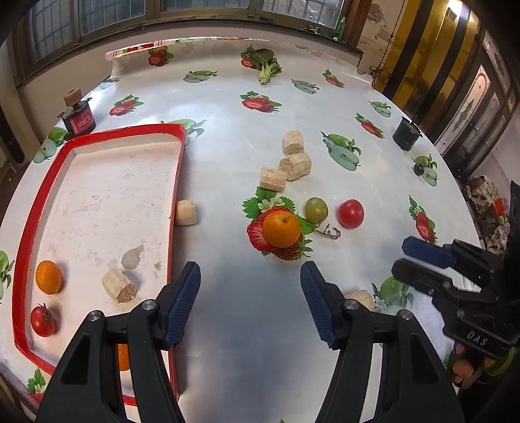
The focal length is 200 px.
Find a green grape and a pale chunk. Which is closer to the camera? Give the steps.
Green grape: pixel (316, 209), depth ≈ 20.0 cm
Pale chunk: pixel (186, 212), depth ≈ 17.6 cm
Compare the depths: 17.6 < 20.0
Closer to the camera: pale chunk
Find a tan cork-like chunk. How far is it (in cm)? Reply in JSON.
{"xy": [119, 290], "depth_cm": 12.6}
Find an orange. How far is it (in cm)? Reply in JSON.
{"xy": [281, 228], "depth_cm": 17.4}
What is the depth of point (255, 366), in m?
0.132
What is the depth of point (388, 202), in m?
0.251
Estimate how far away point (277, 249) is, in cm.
19.2
